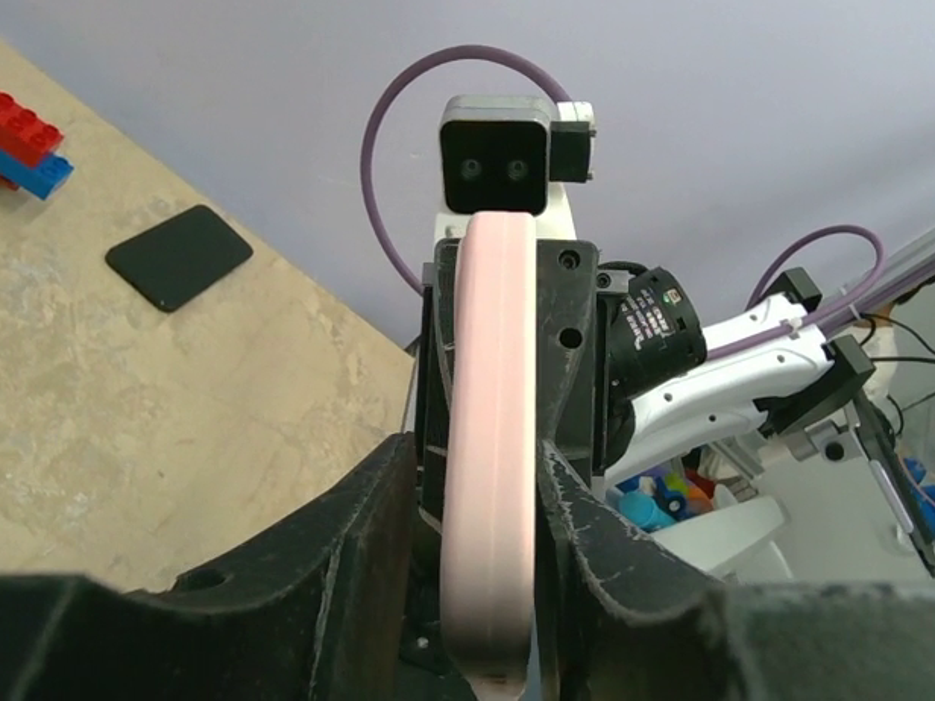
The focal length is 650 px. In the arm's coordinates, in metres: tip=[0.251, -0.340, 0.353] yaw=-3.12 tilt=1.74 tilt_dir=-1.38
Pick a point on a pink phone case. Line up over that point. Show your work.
Pink phone case: pixel (487, 527)
Going straight down, the gripper lands: below the picture
Gap right in the picture ≈ -0.016 m
Gap up in the picture ≈ -0.046 m (measured parallel to the ground, though from here the point appears above the landing spot)
Picture right, in the arm's axes = (cos(yaw), sin(yaw)) = (cos(-3.12), sin(-3.12)) = (-1.000, -0.022)
Picture up, in the arm's axes = (-sin(yaw), cos(yaw)) = (0.022, -1.000)
Move = gap right × picture right + gap up × picture up = -0.016 × (-1.000, -0.022) + (-0.046) × (0.022, -1.000) = (0.015, 0.046) m
Target = tip + move = (0.251, -0.340) + (0.015, 0.046) = (0.266, -0.294) m
Distance to move = √(0.015² + 0.046²) = 0.048 m
Lined up to begin with (within 0.02 m)? 0.048 ≥ 0.02, so no
